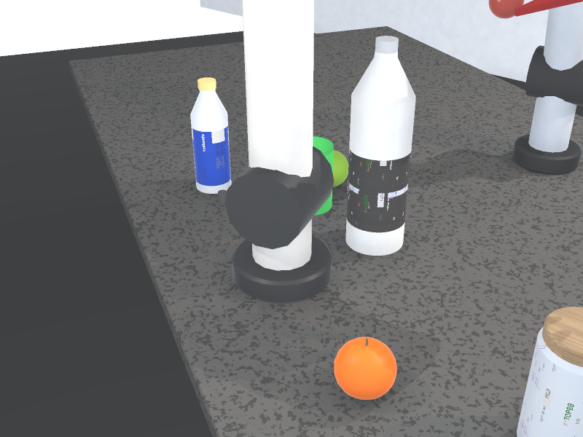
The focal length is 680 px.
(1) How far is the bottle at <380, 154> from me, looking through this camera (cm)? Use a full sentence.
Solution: From the viewpoint of this photo, the bottle at <380, 154> is 92.9 centimetres away.
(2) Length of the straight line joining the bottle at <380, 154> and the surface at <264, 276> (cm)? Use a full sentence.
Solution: The bottle at <380, 154> and the surface at <264, 276> are 23.0 centimetres apart.
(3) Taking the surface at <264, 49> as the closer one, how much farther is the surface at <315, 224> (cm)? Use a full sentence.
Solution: Along the optical axis, the surface at <315, 224> is offset behind the surface at <264, 49> by 32.1 centimetres.
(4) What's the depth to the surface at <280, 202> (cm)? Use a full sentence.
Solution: Along the camera's viewing axis, the surface at <280, 202> is 83.8 centimetres out.
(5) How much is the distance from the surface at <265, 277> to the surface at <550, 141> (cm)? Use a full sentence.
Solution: The Euclidean distance from the surface at <265, 277> to the surface at <550, 141> measures 64.8 centimetres.
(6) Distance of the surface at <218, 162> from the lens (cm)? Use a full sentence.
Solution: The z-distance from the camera to the surface at <218, 162> is 116.2 centimetres.
